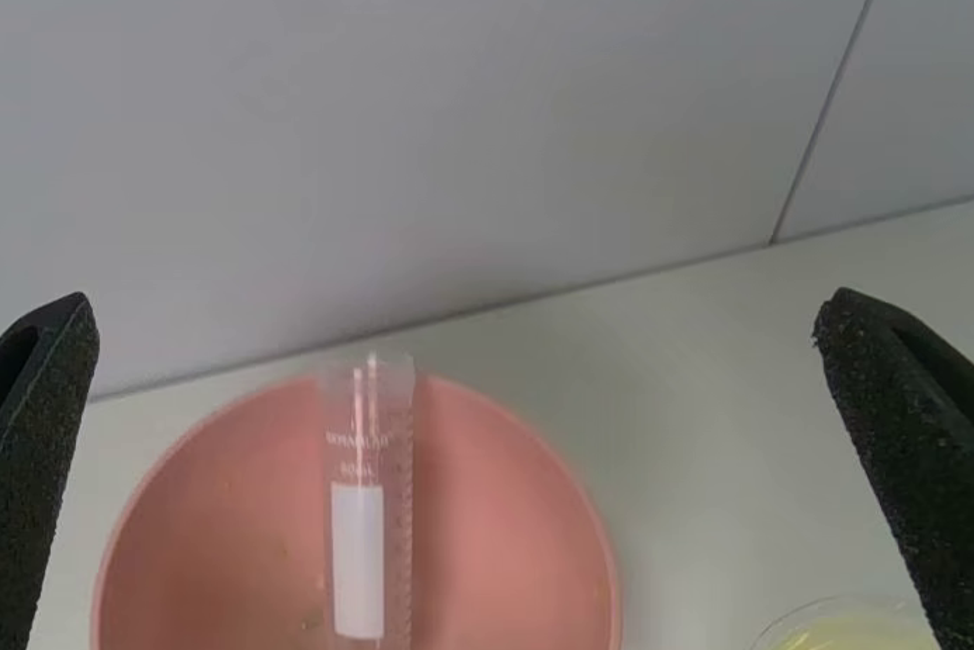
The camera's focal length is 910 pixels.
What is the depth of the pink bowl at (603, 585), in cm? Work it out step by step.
Real span ≈ 14.7 cm
Edges: (94, 605), (617, 605)
Span in the image = 617 - 94 = 523 px
Depth = focal length * real span / span in the image = 910 * 14.7 / 523 = 25.6 cm
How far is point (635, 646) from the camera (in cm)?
31.5
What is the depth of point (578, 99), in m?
0.317
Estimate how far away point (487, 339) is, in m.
0.393
